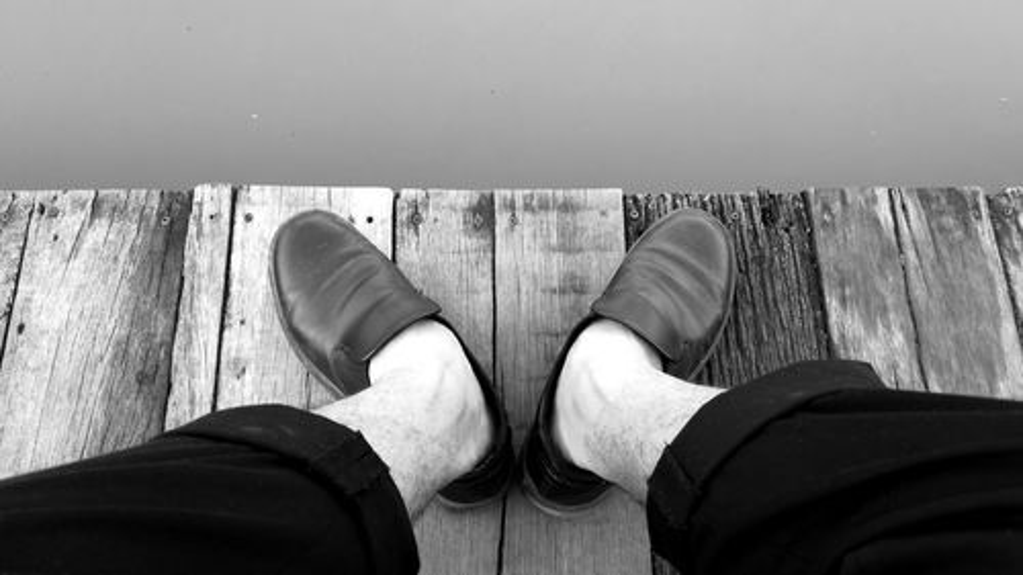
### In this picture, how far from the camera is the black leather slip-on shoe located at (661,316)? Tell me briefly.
Estimated at 1013 millimeters.

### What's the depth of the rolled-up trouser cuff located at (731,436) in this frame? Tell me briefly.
769 millimeters.

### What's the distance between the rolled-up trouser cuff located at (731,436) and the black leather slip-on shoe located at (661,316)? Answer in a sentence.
The distance is about 254 millimeters.

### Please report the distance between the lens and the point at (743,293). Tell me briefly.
Roughly 1082 millimeters.

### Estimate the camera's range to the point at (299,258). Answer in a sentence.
The depth is 1067 millimeters.

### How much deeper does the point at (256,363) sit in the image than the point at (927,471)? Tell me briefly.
Around 365 millimeters deeper.

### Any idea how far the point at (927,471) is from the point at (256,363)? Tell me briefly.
Best guess: 589 millimeters.

